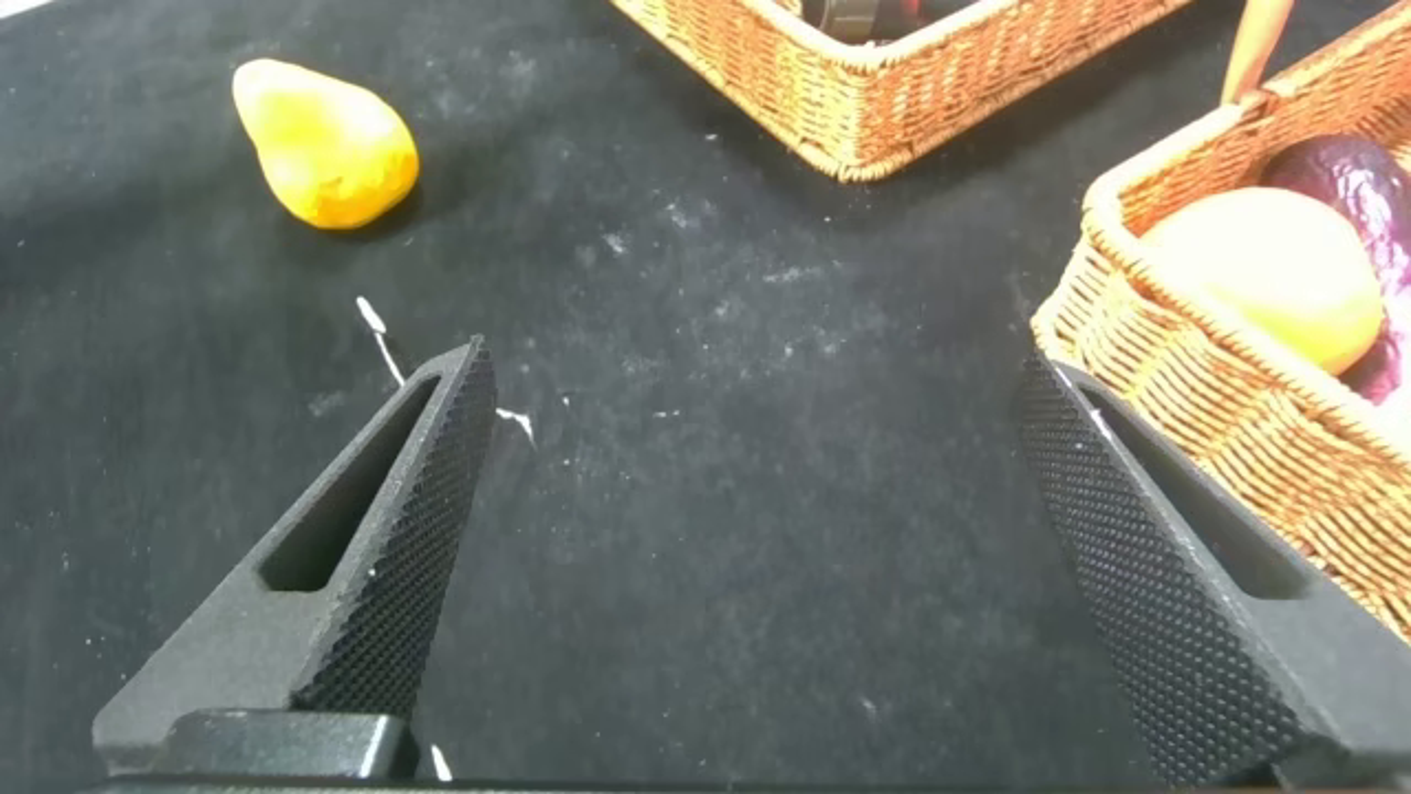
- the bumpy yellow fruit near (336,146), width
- Width-wise, the bumpy yellow fruit near (336,146) comes in at 6.6 cm.
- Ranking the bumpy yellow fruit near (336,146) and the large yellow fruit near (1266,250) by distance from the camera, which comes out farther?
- Of the bumpy yellow fruit near (336,146) and the large yellow fruit near (1266,250), the more distant from the viewpoint is the bumpy yellow fruit.
